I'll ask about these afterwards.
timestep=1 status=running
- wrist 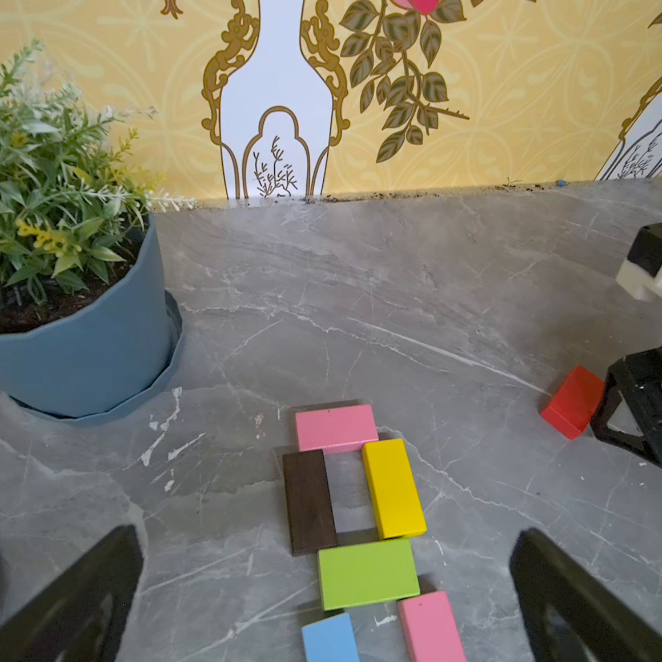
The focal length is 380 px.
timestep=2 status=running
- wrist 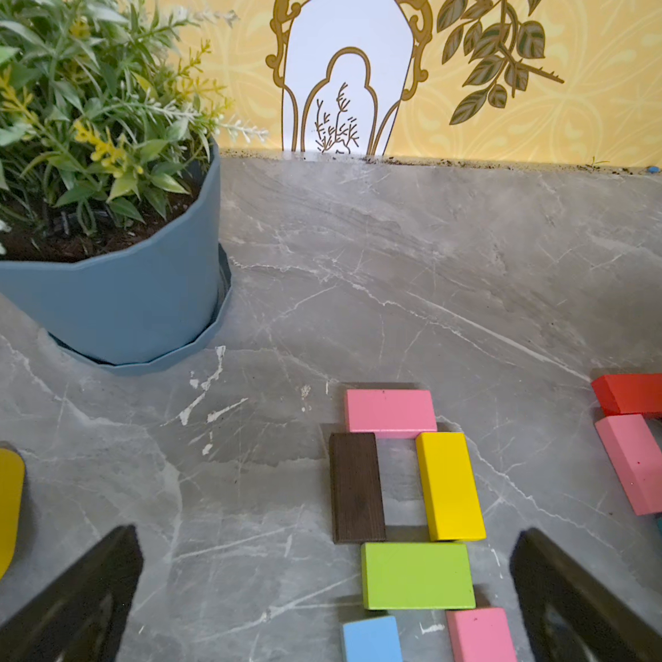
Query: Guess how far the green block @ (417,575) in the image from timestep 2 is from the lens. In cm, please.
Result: About 21.2 centimeters from the camera.
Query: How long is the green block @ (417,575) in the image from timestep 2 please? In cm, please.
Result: It comes to about 6.1 centimeters.
